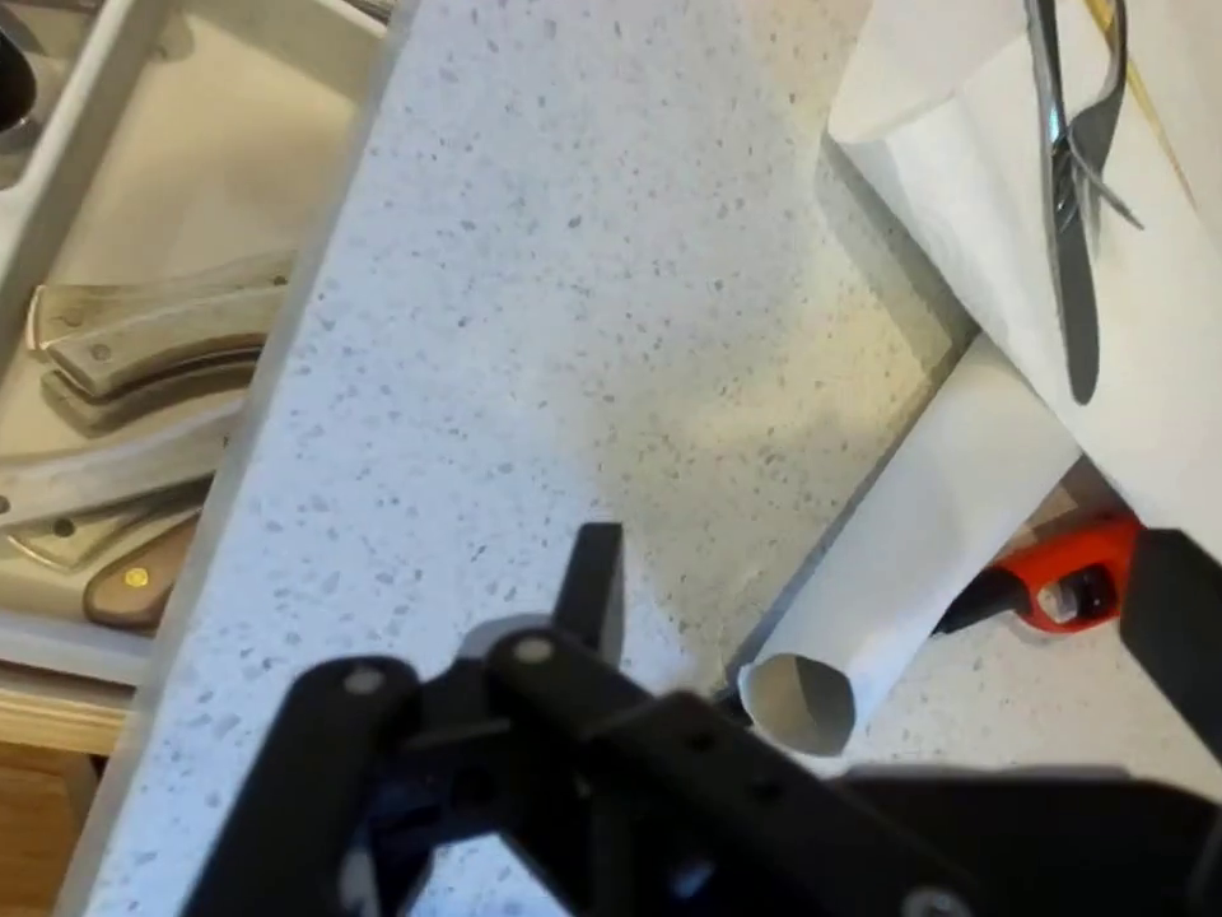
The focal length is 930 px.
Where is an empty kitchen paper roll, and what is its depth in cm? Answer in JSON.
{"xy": [934, 508], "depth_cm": 29.0}
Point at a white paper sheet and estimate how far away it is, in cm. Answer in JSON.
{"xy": [1214, 369], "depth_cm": 38.1}
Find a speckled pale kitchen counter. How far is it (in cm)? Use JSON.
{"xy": [490, 282], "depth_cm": 24.2}
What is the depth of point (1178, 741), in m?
0.432
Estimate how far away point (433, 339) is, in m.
0.233
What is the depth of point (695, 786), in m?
0.085
